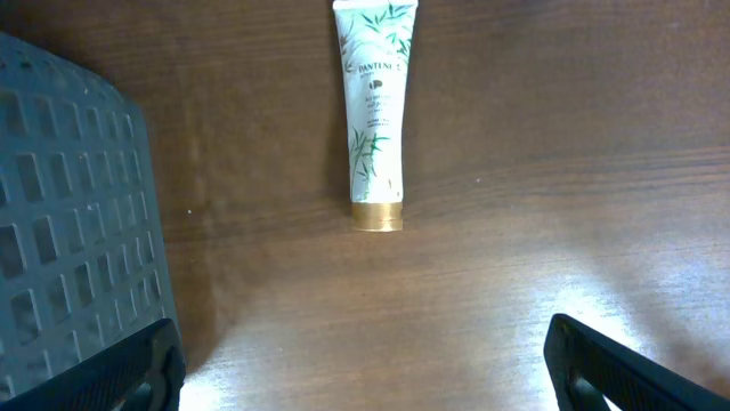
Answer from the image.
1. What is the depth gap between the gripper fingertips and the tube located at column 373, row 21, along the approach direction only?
~30.1 cm
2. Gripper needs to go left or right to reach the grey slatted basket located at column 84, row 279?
left
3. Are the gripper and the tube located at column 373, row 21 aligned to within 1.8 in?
no
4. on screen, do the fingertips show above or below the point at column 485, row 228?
below
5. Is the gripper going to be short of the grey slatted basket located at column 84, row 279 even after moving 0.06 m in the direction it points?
yes
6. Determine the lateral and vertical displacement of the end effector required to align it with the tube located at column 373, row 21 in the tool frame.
right by 0.6 cm and up by 7.6 cm
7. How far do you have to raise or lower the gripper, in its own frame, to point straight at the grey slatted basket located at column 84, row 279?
down by 7.8 cm
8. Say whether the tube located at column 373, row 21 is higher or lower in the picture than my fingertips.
higher
